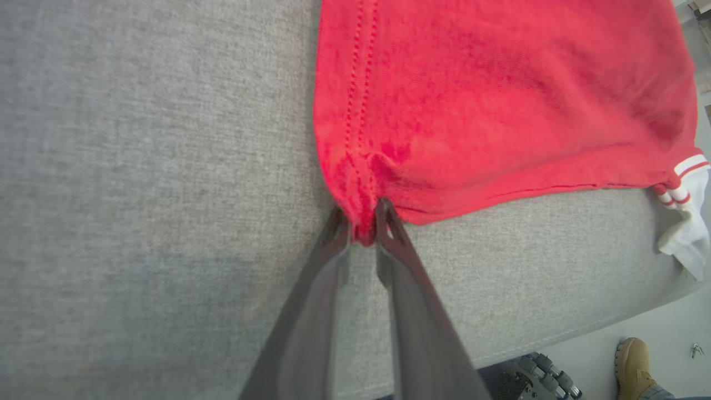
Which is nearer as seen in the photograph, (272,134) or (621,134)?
(272,134)

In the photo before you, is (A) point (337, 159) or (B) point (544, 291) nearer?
(A) point (337, 159)

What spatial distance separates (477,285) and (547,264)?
50mm

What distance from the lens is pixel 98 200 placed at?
0.239 ft

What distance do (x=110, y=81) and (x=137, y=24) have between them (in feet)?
0.07

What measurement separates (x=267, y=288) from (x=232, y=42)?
82mm

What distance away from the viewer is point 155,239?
0.08 m

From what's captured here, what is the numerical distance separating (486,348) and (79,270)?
16.0 centimetres

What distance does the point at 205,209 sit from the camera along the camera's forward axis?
8.3 cm

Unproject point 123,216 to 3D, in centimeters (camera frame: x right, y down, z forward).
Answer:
(-6.6, 0.7, 7.5)

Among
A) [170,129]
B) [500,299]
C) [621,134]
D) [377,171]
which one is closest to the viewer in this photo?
[170,129]

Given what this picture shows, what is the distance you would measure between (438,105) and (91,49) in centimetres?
11.7

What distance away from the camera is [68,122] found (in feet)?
0.23

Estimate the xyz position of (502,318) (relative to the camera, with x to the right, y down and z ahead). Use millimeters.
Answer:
(72, 63, 130)

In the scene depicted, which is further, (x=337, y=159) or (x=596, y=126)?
(x=596, y=126)

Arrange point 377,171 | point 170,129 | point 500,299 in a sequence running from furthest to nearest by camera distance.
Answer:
point 500,299 → point 377,171 → point 170,129

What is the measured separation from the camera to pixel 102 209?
73mm

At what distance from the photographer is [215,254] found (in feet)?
0.28

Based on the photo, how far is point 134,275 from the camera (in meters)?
0.08

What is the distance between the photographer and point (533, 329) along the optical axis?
14.0 cm

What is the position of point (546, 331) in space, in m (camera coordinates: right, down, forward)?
(0.106, 0.078, 0.145)

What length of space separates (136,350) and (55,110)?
72mm

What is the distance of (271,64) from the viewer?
9.3 cm
